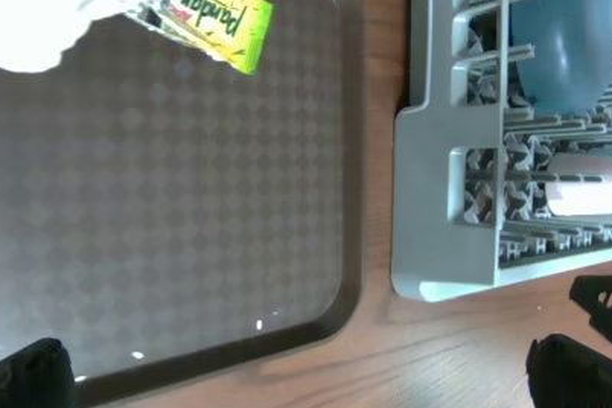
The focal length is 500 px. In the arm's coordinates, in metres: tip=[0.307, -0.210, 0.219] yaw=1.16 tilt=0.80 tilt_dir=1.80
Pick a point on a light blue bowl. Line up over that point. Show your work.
Light blue bowl: pixel (565, 20)
Going straight down, the gripper lands at: (32, 241)
Gap right in the image ≈ 0.388 m
Gap up in the image ≈ 0.176 m
Image right, in the arm's axes = (cos(yaw), sin(yaw)) = (cos(1.16), sin(1.16)) = (0.399, 0.917)
Image up, in the arm's axes = (-sin(yaw), cos(yaw)) = (-0.917, 0.399)
Move = gap right · image right + gap up · image up = 0.388 · (0.399, 0.917) + 0.176 · (-0.917, 0.399) = (-0.007, 0.426) m
Target = tip + move = (0.307, -0.210) + (-0.007, 0.426) = (0.300, 0.216) m
Length of the move = √((-0.007)² + 0.426²) = 0.426 m
Already lined up (within 0.02 m)? 0.426 ≥ 0.02, so no
